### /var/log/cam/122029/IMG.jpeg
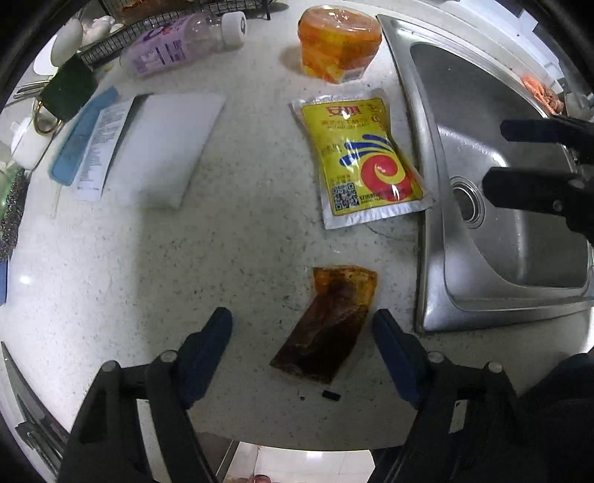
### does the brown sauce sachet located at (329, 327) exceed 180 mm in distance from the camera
no

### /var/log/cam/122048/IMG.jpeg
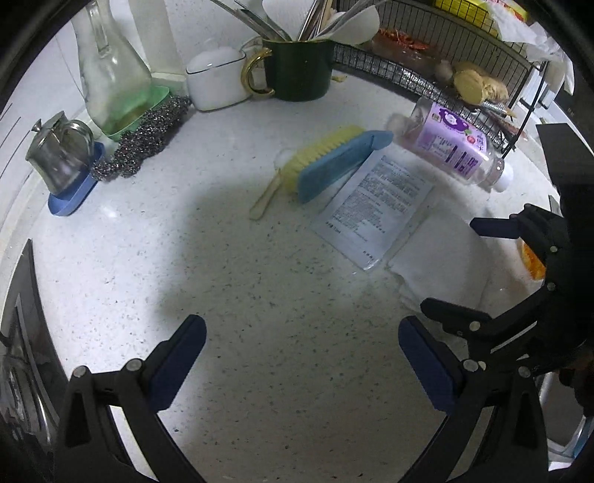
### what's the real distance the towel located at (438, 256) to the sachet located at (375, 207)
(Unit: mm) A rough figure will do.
65

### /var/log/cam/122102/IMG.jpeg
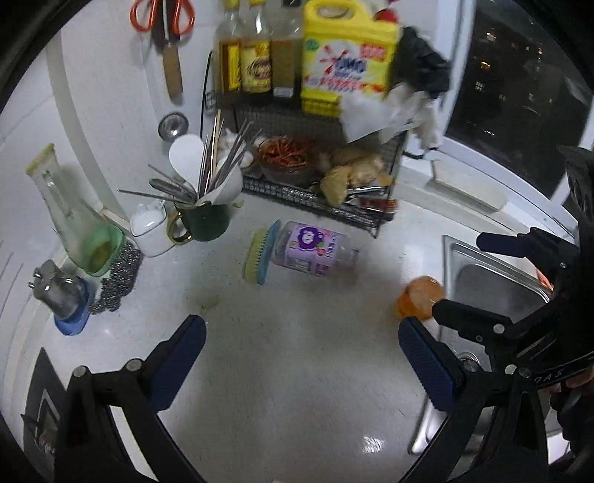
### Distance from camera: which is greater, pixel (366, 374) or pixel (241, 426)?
pixel (366, 374)

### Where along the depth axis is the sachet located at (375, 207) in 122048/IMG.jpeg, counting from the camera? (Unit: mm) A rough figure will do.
171

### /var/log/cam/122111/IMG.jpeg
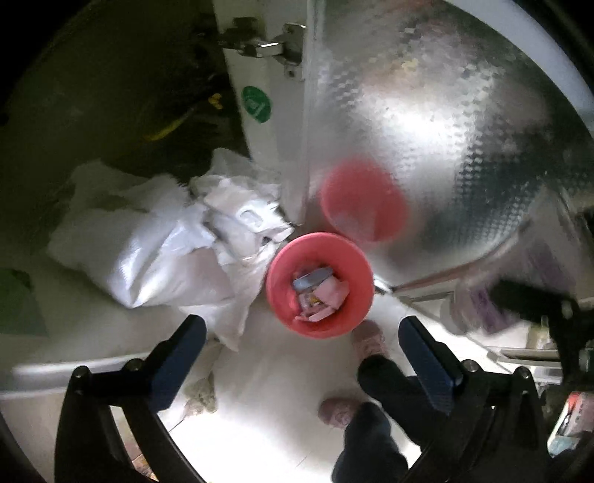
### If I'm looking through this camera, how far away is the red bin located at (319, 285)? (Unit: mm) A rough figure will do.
628

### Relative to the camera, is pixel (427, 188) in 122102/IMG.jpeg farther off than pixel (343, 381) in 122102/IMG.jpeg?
yes

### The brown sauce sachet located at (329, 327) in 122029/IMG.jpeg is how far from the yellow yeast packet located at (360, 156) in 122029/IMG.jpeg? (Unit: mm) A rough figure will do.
92

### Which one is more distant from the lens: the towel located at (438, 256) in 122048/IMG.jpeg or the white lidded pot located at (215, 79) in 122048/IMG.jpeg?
white lidded pot

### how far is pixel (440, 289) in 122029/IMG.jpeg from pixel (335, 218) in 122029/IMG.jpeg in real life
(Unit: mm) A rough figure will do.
72

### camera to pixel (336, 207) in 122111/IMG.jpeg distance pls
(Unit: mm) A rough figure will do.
375

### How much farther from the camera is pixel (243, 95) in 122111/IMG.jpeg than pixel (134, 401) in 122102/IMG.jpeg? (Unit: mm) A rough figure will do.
183

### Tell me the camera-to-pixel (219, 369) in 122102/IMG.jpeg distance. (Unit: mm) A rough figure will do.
249

